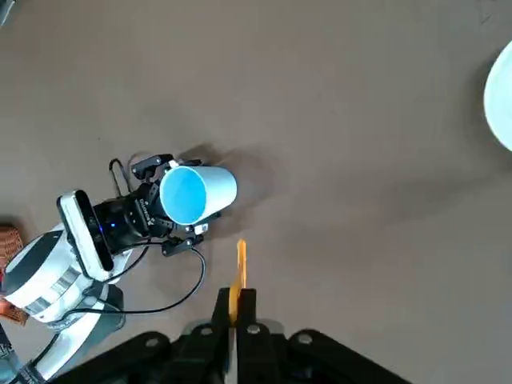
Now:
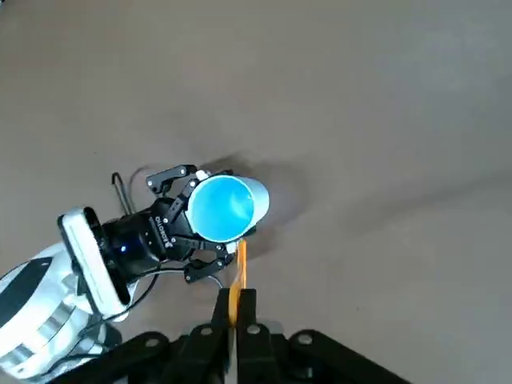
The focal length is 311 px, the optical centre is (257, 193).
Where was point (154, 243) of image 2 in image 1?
[138, 221]
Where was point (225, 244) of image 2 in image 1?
[193, 226]
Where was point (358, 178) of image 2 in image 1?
[312, 167]
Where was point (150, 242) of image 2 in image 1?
[134, 221]
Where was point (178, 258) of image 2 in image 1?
[158, 235]
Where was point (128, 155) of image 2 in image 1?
[124, 141]
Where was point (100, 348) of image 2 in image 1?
[102, 304]
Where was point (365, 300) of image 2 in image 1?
[320, 277]
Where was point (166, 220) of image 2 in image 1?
[146, 202]
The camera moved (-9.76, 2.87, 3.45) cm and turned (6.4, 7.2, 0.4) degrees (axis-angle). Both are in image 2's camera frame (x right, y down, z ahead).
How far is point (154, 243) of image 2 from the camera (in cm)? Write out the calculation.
Same point in image 1: (138, 221)
Lens distortion: small
Corrected for the turn = (138, 221) rotated by (-6.4, -7.2, -0.4) degrees = (88, 260)
Parallax in x = 88 - 154 = -66 px
Pixels from centre = 88 - 257 = -169 px
Depth = (focal length * move right - pixels from centre * move ahead) / parallax = (311 * (-9.76) - (-169) * 3.45) / (-66) = (-3035.36 - (-583.05)) / (-66) = -2452.31 / (-66) = 37.2 cm
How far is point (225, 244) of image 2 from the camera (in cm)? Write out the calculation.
Same point in image 1: (193, 226)
Lens distortion: small
Corrected for the turn = (193, 226) rotated by (-6.4, -7.2, -0.4) degrees = (150, 264)
Parallax in x = 150 - 225 = -75 px
Pixels from centre = 150 - 257 = -107 px
Depth = (focal length * move right - pixels from centre * move ahead) / parallax = (311 * (-9.76) - (-107) * 3.45) / (-75) = (-3035.36 - (-369.15)) / (-75) = -2666.21 / (-75) = 35.5 cm
